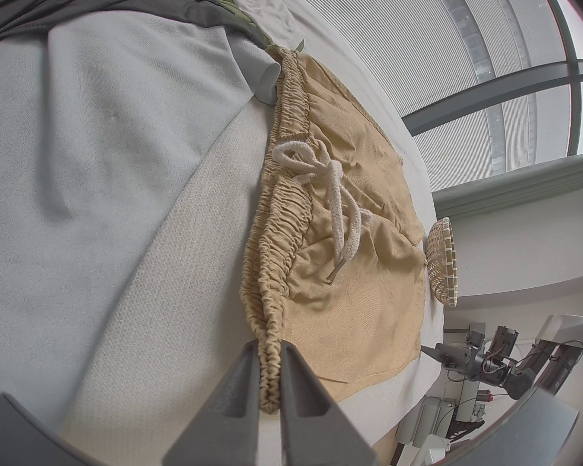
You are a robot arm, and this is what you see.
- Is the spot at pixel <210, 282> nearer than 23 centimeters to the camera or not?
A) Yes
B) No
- A) Yes
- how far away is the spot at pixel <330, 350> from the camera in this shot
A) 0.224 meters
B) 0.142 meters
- B) 0.142 meters
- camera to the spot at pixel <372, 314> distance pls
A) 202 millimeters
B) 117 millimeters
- A) 202 millimeters
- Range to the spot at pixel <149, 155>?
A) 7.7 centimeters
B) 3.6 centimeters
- A) 7.7 centimeters
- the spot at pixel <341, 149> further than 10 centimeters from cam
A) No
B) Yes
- B) Yes
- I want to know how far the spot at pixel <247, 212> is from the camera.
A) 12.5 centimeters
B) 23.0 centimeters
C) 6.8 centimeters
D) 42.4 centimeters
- A) 12.5 centimeters
